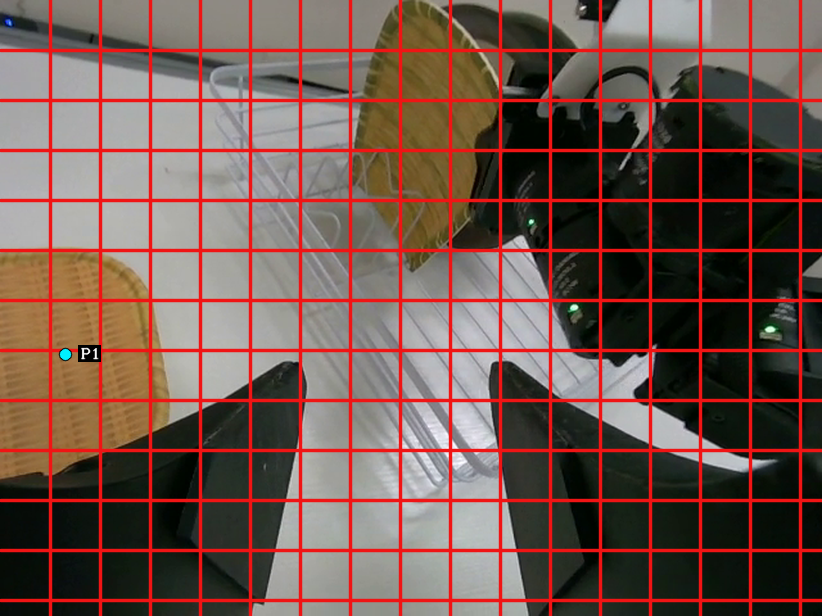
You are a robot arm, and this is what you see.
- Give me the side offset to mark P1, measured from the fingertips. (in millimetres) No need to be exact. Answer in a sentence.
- The TCP must translate sideways to align with mark P1, by 245 millimeters left.
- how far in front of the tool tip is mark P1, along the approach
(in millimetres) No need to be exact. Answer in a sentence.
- Along where the gripper points, the separation between its tips and mark P1 is 123 millimeters.
